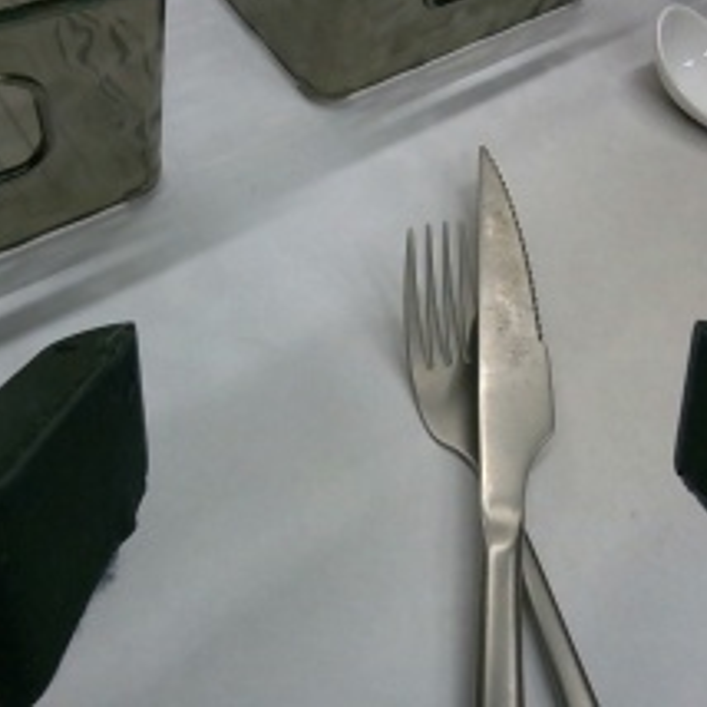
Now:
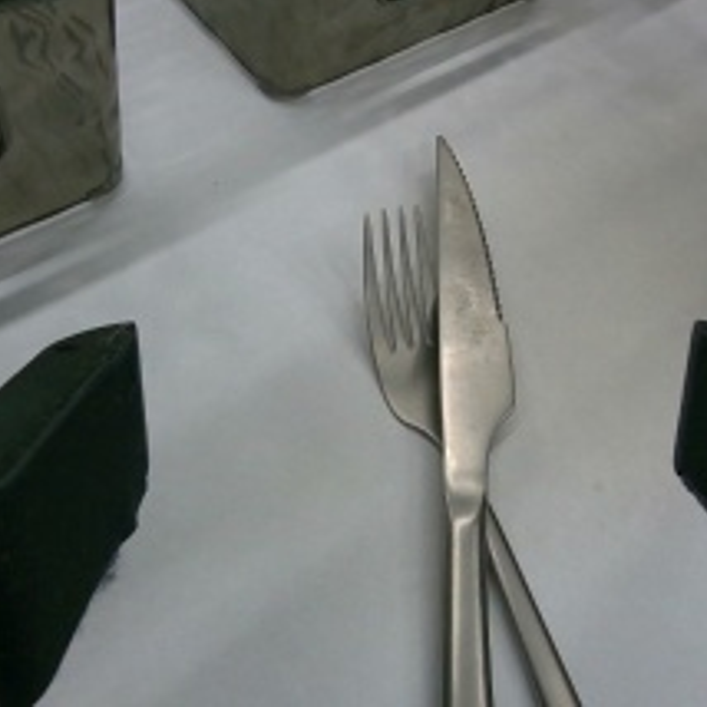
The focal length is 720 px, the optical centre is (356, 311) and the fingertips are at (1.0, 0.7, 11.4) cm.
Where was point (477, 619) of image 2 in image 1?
[511, 648]
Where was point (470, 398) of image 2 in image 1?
[508, 421]
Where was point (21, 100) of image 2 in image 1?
[65, 103]
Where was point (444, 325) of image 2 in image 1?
[483, 345]
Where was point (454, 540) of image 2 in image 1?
[489, 567]
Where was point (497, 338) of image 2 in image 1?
[536, 359]
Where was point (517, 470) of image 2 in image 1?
[553, 496]
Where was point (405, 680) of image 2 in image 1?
out of view
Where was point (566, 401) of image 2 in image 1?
[604, 425]
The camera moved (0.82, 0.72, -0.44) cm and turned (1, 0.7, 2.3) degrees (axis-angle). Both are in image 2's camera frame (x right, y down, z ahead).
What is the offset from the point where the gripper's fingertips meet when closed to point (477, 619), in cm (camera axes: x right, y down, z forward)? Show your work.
Same point in image 1: (511, 648)
Lens distortion: small
Corrected for the turn = (511, 648) rotated by (-1, -0.7, -2.3) degrees = (517, 656)
Shift in x = 517 - 477 = 40 px
Pixels from centre = 517 - 356 = 161 px
Depth = (focal length * move right - pixels from centre * move ahead) / shift = (720 * 0.82 - 161 * (-0.44)) / 40 = (590.4 - (-70.84)) / 40 = 661.24 / 40 = 16.5 cm
Right of the camera = (x - centre x) * depth / focal length = (477 - 356) * 16.5 / 720 = 2.8 cm
Down from the camera = (y - centre y) * depth / focal length = (619 - 311) * 16.5 / 720 = 7.1 cm
Offset = (right, down, depth) - fingertips = (2.8, 7.1, 16.5) - (1.0, 0.7, 11.4) = (1.8, 6.4, 5.1) cm
Between the fingers? no
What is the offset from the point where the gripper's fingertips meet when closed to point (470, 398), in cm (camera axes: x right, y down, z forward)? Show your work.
Same point in image 1: (508, 421)
Lens distortion: small
Corrected for the turn = (508, 421) rotated by (-1, -0.7, -2.3) degrees = (504, 428)
Shift in x = 504 - 470 = 34 px
Pixels from centre = 504 - 356 = 148 px
Depth = (focal length * move right - pixels from centre * move ahead) / shift = (720 * 0.82 - 148 * (-0.44)) / 34 = (590.4 - (-65.12)) / 34 = 655.52 / 34 = 19.3 cm
Right of the camera = (x - centre x) * depth / focal length = (470 - 356) * 19.3 / 720 = 3.1 cm
Down from the camera = (y - centre y) * depth / focal length = (398 - 311) * 19.3 / 720 = 2.3 cm
Offset = (right, down, depth) - fingertips = (3.1, 2.3, 19.3) - (1.0, 0.7, 11.4) = (2.1, 1.6, 7.9) cm
Between the fingers? no
